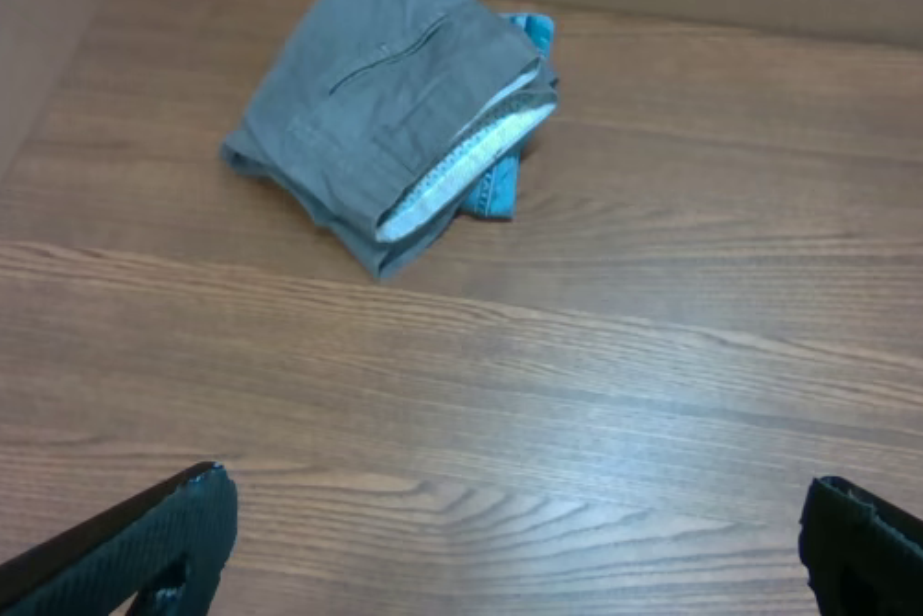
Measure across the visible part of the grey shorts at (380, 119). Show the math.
Real size ≈ 23.8 cm
Edges: (307, 208), (479, 2)
Size in the image = √((479 - 307)² + (208 - 2)²) = 268 px
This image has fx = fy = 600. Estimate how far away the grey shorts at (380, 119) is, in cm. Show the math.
Distance = focal length · real size / size in the image = 600 · 23.8 / 268 = 53.3 cm
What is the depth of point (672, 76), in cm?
65.8
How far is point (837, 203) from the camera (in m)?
0.601
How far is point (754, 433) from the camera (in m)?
0.507
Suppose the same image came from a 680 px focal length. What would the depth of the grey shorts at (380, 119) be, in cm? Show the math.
Distance = focal length · real size / size in the image = 680 · 23.8 / 268 = 60.4 cm
